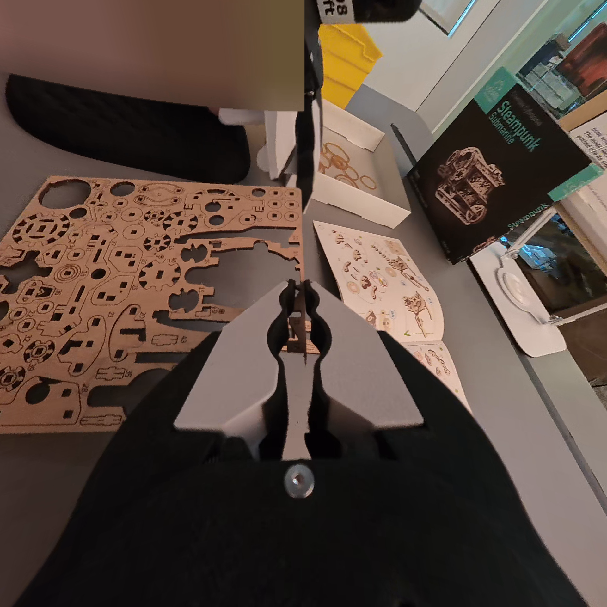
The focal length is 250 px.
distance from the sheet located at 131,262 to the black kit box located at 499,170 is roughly 42.8cm
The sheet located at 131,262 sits 15.6cm from the camera.
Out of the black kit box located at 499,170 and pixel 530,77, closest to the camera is the black kit box located at 499,170.
